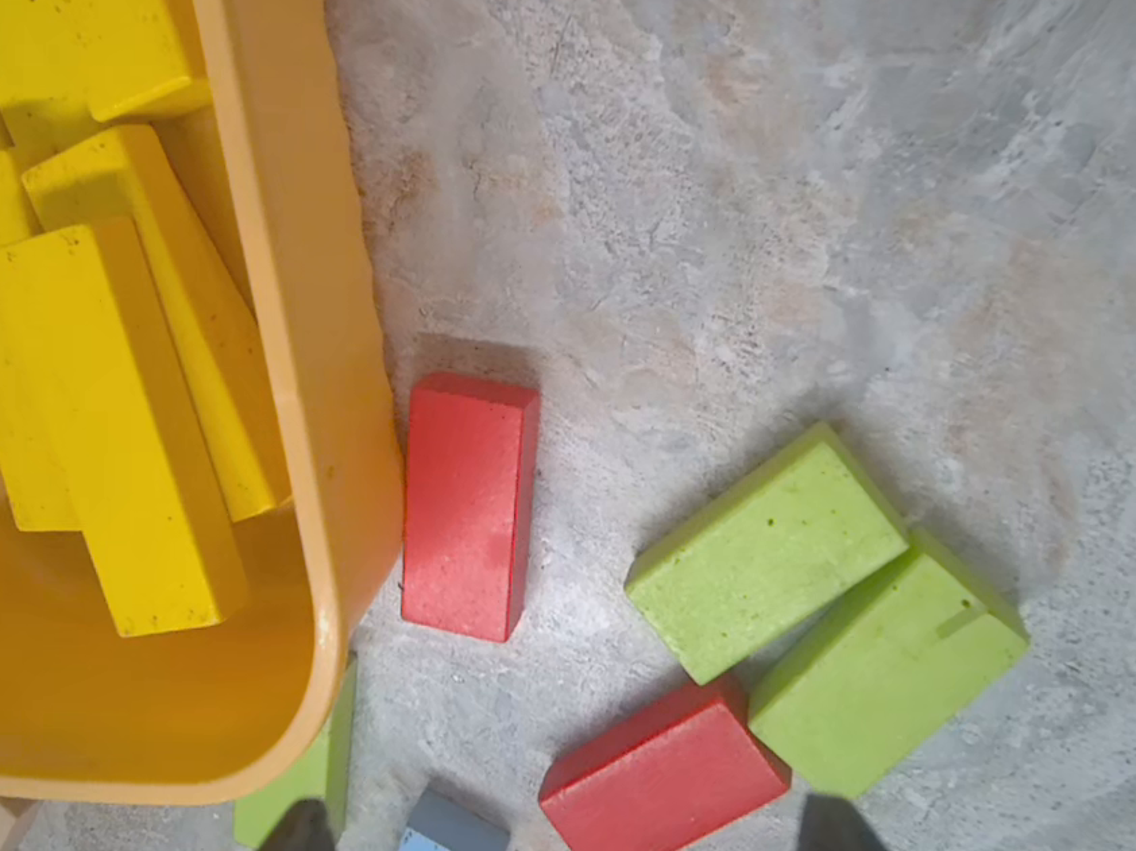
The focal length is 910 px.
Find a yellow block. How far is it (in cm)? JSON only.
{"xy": [78, 290], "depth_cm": 20.0}
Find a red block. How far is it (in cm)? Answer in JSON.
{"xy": [671, 773], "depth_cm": 22.8}
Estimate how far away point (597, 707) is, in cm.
24.6
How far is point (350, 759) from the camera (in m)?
0.270
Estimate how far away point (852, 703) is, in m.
0.211
